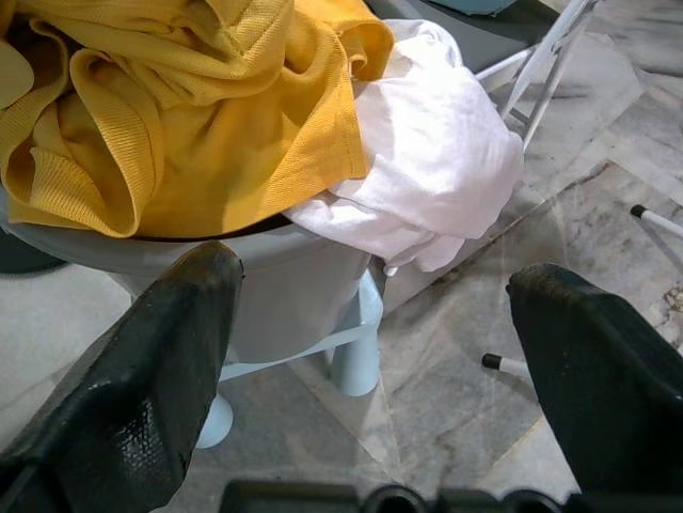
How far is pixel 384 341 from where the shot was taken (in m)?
0.828

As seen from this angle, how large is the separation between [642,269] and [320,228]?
3.221ft

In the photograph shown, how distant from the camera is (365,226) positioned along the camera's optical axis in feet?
0.721

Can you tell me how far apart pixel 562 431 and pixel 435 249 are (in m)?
0.201

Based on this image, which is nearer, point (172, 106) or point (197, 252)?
point (197, 252)

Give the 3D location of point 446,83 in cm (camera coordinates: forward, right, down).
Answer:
(26.8, 6.6, -10.6)

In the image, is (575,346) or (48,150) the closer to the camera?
(575,346)

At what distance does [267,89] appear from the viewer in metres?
0.214

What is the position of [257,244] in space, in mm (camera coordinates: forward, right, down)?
(212, -41, -5)

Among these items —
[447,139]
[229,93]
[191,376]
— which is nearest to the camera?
[191,376]

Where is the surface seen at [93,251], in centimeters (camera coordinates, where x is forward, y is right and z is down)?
(20.1, -11.5, -0.2)

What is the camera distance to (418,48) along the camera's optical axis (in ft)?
0.971

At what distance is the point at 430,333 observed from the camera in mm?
842

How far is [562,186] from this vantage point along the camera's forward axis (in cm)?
103.9

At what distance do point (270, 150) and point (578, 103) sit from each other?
4.109 feet

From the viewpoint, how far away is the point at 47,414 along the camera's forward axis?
55 mm

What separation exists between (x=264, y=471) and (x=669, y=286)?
898mm

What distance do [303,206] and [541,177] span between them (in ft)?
3.245

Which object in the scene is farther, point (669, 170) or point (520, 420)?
point (669, 170)

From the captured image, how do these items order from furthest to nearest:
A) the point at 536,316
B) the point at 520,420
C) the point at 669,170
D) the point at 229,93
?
the point at 669,170
the point at 520,420
the point at 229,93
the point at 536,316

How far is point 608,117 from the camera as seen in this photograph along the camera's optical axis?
46.19 inches

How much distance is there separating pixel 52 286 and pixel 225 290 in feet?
3.028

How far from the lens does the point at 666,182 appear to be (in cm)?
106.5
